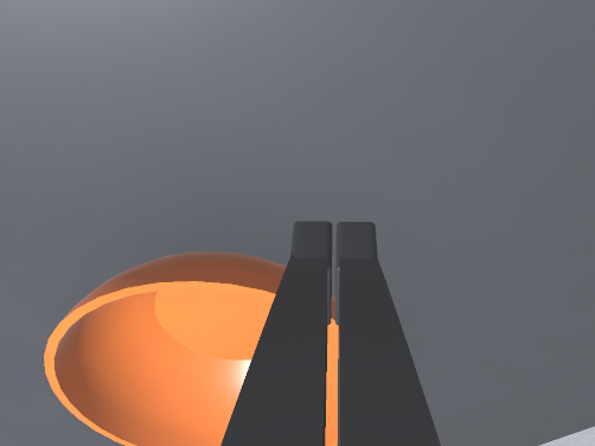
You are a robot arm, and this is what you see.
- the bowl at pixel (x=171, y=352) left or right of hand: left
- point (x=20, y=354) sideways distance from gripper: left 13.3 cm
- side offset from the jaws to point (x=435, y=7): right 2.5 cm
